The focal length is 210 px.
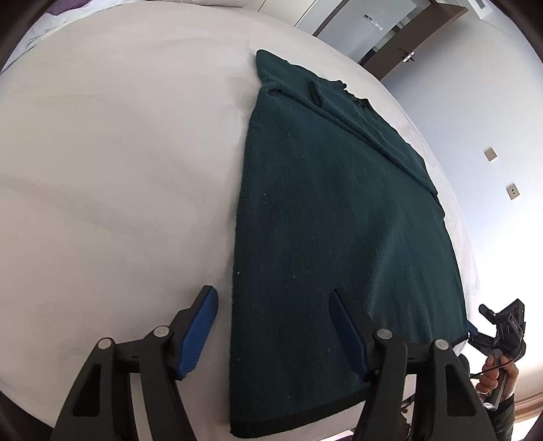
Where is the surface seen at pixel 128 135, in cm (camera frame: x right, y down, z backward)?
(-11.1, -6.9, -13.0)

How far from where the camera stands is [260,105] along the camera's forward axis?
0.667ft

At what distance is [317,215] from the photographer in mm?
172

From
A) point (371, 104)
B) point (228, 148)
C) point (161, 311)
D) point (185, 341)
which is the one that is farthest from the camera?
point (371, 104)

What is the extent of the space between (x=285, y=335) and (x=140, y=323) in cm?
8.3

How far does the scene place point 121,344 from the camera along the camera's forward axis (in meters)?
0.06

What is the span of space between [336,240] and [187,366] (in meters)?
0.14

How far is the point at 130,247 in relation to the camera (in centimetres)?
10.1

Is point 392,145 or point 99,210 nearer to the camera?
point 99,210

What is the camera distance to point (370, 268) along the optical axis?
0.563ft

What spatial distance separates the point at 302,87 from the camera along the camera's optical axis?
29.1cm

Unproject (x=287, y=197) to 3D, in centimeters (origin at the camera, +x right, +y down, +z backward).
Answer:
(1.2, -1.8, -16.6)

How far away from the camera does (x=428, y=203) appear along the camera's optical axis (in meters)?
0.35

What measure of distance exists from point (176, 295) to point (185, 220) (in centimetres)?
4.6

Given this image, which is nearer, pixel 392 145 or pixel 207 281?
pixel 207 281

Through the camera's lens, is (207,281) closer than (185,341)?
No

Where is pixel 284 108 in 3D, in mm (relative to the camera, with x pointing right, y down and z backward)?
(14, -128, -220)

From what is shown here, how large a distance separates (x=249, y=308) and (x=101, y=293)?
8.5 centimetres

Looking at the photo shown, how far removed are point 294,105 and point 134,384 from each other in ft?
1.01

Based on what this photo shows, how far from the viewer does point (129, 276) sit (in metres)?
0.09

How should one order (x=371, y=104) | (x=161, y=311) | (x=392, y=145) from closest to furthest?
(x=161, y=311), (x=392, y=145), (x=371, y=104)

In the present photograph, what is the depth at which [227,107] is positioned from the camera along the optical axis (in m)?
0.20

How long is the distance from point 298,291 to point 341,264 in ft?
0.15
